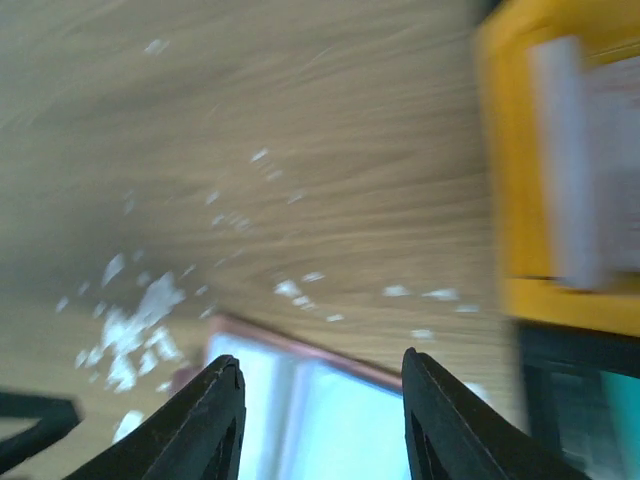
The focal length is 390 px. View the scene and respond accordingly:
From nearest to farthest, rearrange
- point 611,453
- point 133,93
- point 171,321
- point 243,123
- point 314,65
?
point 611,453 < point 314,65 < point 243,123 < point 171,321 < point 133,93

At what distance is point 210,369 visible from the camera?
83 mm

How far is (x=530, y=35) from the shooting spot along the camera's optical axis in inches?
5.61

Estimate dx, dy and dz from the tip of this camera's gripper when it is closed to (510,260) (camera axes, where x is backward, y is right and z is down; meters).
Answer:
(-0.051, 0.071, -0.026)

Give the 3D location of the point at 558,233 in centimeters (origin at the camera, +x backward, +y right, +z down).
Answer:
(-13.3, 8.1, -0.3)

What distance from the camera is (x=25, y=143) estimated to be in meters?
0.370

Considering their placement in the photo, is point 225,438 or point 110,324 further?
point 110,324

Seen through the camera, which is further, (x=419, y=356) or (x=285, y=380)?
(x=285, y=380)

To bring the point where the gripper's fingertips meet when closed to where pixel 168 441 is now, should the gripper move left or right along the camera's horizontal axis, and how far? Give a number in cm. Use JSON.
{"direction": "left", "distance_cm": 2.3}

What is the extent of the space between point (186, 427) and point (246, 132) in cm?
21.7

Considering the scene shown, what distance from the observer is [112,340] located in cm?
30.3

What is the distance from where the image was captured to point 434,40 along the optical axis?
0.660 feet

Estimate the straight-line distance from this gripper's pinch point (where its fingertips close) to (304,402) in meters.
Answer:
0.136

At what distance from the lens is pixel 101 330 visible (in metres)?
0.310

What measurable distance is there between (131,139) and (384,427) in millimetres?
271

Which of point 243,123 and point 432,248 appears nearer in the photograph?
point 432,248

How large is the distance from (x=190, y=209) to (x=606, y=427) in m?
0.255

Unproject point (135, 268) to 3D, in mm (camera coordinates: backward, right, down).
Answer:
(-295, -141, 20)

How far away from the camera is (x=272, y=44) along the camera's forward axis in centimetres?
24.7

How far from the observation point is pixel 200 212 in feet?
0.878

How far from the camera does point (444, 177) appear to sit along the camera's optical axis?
196 mm

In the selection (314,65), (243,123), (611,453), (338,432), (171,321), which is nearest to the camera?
(611,453)

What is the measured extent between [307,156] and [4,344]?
1.185ft

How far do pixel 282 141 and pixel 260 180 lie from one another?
28 mm

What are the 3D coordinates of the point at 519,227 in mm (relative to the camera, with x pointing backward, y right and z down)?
(-144, 73, -5)

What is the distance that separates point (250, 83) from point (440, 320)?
0.611 feet

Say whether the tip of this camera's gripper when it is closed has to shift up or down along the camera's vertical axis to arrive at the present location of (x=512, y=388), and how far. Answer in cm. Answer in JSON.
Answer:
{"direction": "down", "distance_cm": 3.5}
